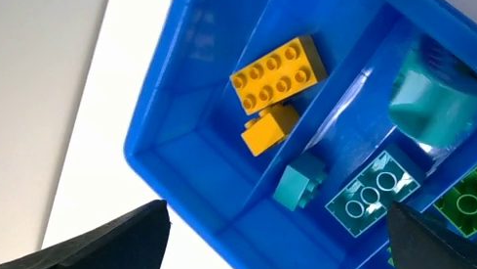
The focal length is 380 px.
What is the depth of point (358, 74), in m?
0.25
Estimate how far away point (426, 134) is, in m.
0.20
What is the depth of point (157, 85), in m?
0.23
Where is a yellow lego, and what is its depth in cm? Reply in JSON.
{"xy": [290, 68], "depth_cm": 25.4}
